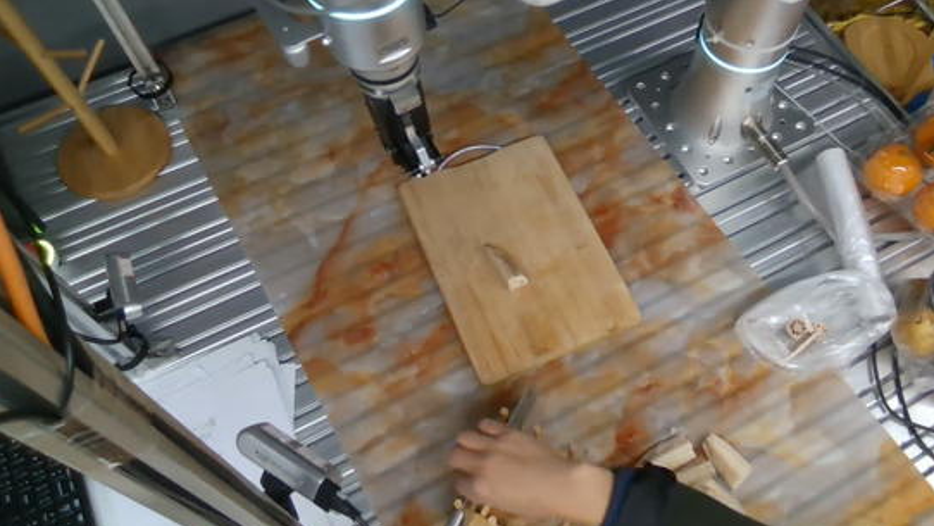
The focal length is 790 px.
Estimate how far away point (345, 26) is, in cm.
70.1
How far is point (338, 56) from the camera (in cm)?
73.9
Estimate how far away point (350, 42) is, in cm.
70.9
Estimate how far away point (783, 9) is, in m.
0.98
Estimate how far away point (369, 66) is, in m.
0.74
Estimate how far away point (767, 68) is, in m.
1.08
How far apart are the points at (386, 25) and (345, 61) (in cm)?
6.4
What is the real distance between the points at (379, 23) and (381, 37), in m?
0.01
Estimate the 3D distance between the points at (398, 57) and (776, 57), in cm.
56.2
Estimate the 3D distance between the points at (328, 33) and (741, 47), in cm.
56.7
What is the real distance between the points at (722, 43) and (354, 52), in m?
0.54
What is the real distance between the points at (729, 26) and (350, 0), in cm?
55.1
